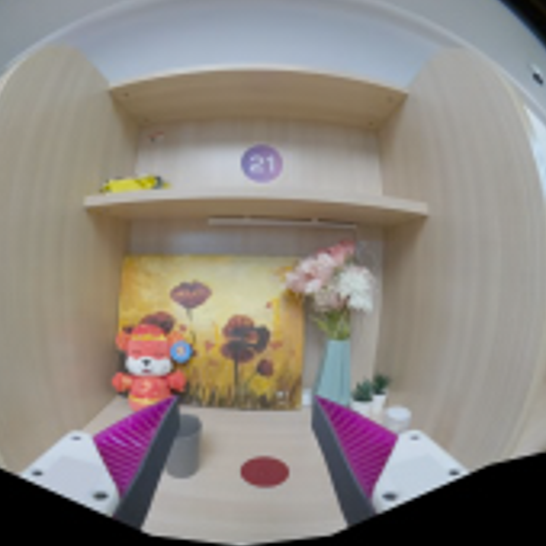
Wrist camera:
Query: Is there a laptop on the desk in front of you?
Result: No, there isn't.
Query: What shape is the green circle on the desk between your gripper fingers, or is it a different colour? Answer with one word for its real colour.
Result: Red
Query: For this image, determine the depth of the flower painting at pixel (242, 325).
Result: Approx. 0.695m.
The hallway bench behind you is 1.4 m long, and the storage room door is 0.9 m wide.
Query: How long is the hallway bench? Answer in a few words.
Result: 1.4 m long
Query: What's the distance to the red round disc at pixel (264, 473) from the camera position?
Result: Approx. 0.411m.
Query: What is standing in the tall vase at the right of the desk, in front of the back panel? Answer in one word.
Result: Flowers
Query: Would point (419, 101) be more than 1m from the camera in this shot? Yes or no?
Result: No.
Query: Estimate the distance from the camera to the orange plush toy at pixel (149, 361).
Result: Approx. 0.563m.
